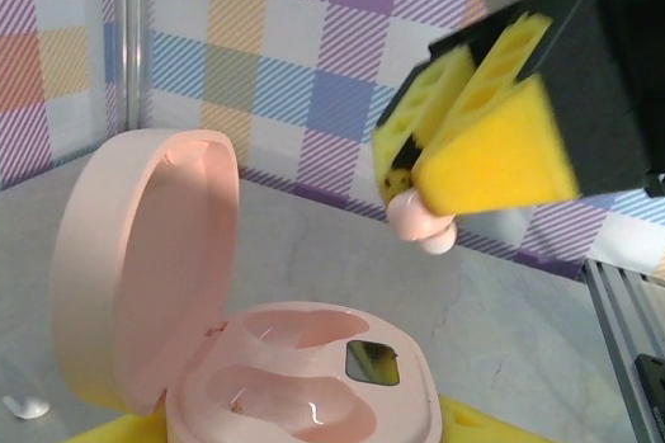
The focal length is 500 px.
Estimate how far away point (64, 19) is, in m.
0.65
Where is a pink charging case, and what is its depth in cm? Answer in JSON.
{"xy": [301, 410], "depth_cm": 6.9}
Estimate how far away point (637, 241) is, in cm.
67.1
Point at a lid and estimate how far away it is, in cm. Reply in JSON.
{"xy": [144, 258], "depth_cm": 7.4}
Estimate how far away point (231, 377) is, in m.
0.07
